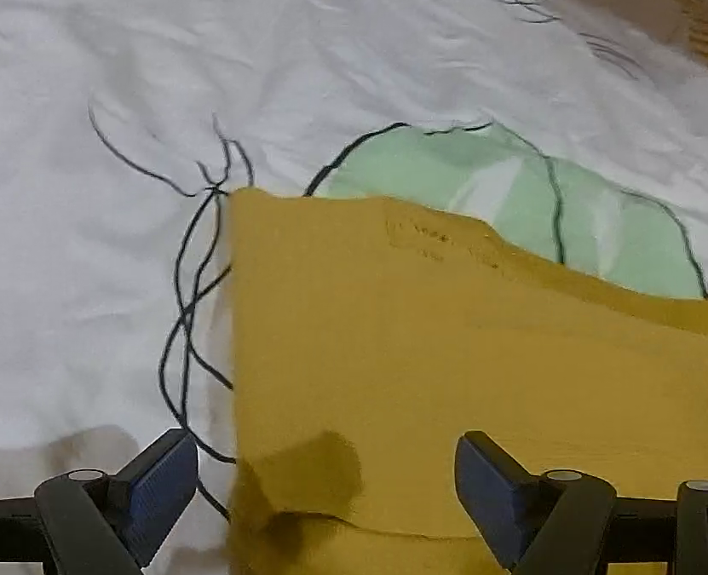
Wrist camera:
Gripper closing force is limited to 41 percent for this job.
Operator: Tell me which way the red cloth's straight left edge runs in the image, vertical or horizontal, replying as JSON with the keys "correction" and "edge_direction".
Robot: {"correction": "the cloth is mustard yellow, not red", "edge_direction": "vertical"}
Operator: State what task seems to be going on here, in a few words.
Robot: Handling or folding a cloth
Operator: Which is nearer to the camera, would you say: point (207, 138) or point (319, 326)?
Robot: Point (319, 326)
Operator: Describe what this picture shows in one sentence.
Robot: A mustard-yellow cloth lies on a white sheet printed with dark lines and pale green shapes, with two dark gripper fingers at the bottom of the view.
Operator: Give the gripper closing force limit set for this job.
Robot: 41 percent
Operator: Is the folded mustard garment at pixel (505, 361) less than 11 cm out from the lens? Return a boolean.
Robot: False
